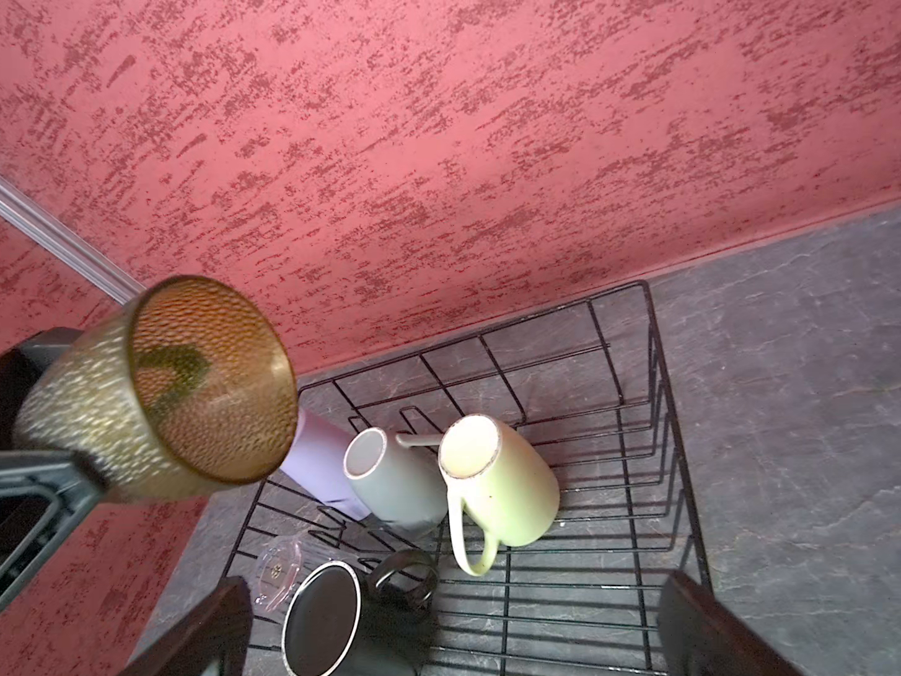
To close the gap between the black mug at (359, 626) and the yellow mug at (499, 478) by moving only the yellow mug at (499, 478), which way should the arm slide it in the image, left or right?
=> Left.
Is the x-value of the black mug at (359, 626) larger than that of the yellow mug at (499, 478) in the image?
=> No.
If you spun the picture half a turn, which of the black mug at (359, 626) or the yellow mug at (499, 478) would sit higher in the frame?
=> The black mug.
